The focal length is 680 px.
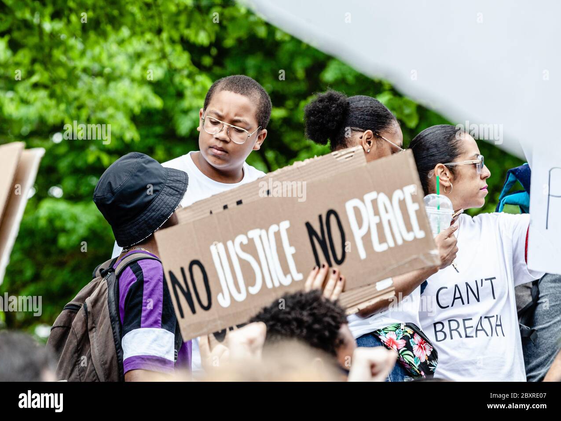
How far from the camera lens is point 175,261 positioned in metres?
2.01

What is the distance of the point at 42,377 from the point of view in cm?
162

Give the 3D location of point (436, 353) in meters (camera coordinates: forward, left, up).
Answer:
(2.71, -0.63, -0.57)

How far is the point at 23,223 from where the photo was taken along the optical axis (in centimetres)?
861

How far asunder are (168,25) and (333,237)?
5442 mm

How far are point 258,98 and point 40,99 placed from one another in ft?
16.0

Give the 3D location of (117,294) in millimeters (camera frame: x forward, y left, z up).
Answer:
(2183, 527, -270)

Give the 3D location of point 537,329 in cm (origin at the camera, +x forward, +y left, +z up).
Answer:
(301, -114, -53)

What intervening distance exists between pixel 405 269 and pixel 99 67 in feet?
21.5

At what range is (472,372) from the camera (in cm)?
275

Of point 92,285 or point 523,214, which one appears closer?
point 92,285

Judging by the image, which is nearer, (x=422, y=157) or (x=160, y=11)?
(x=422, y=157)

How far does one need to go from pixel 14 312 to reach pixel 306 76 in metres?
4.99

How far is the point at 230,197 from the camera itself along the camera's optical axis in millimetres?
2022

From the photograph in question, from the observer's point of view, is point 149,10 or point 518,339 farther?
point 149,10

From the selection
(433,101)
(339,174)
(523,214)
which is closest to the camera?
(339,174)

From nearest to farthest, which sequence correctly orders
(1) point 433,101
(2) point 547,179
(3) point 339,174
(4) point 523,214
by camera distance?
(3) point 339,174 → (2) point 547,179 → (4) point 523,214 → (1) point 433,101

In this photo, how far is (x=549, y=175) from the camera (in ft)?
7.97

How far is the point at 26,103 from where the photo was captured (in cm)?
783

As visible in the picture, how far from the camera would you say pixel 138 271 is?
2.18m

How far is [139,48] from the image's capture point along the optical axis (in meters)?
7.58

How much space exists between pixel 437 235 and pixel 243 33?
5535mm

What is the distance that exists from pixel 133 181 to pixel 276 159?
19.1 ft
